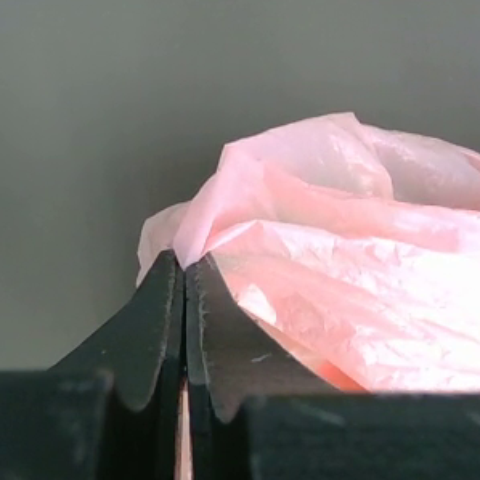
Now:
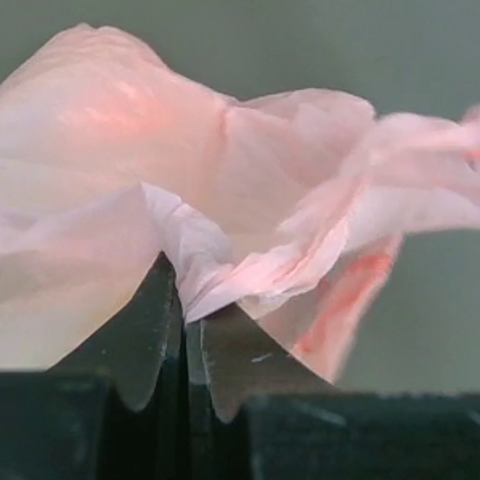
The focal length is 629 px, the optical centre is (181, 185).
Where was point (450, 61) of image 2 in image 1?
out of view
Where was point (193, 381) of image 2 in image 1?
on the gripper
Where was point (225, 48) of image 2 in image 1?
out of view
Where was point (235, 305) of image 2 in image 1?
on the gripper
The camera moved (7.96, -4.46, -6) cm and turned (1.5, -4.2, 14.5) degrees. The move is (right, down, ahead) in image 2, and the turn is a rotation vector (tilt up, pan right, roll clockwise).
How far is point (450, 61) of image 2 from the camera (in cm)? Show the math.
Same point in image 1: out of view, so can't triangulate
Depth by eye ≈ 46.9 cm
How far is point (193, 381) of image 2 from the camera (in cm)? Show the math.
Same point in image 1: it moves with the camera, so can't triangulate
Depth by eye ≈ 8.1 cm
